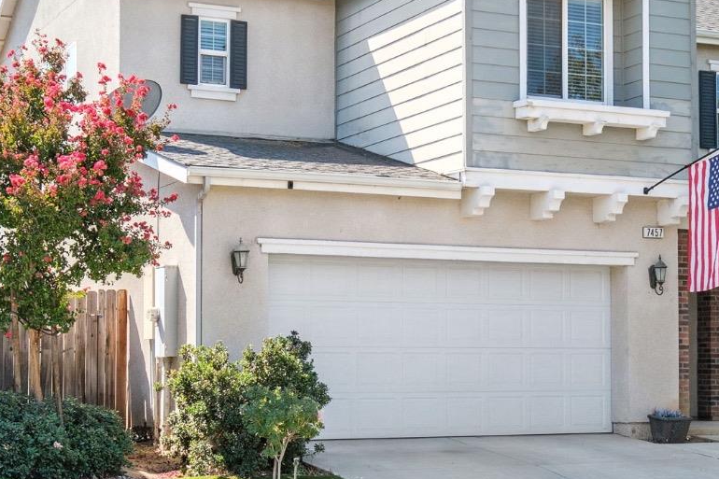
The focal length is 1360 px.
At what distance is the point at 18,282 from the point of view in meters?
13.9

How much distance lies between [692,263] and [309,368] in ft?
16.3

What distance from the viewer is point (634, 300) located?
60.4ft

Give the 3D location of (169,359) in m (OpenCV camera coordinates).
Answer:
(-2.26, 1.43, 16.53)

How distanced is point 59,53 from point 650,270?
8468 millimetres

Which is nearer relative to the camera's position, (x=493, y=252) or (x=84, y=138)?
(x=84, y=138)

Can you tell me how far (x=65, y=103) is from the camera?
46.6ft

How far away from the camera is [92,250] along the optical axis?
14135 millimetres

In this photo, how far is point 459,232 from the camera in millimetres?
17493

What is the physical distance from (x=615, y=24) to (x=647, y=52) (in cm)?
77

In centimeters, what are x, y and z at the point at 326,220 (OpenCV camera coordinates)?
(-40, -23, 1673)

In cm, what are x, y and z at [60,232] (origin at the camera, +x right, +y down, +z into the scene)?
(-296, -8, 1373)

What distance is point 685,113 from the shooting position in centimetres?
1837

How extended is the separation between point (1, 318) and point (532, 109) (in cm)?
696

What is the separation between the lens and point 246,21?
19956mm

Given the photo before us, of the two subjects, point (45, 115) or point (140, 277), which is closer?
point (45, 115)

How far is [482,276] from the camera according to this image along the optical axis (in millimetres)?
17867

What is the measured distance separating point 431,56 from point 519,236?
8.71 feet

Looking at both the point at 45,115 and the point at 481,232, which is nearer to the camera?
the point at 45,115

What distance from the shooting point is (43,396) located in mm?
16381

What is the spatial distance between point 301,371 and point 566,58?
6208 mm
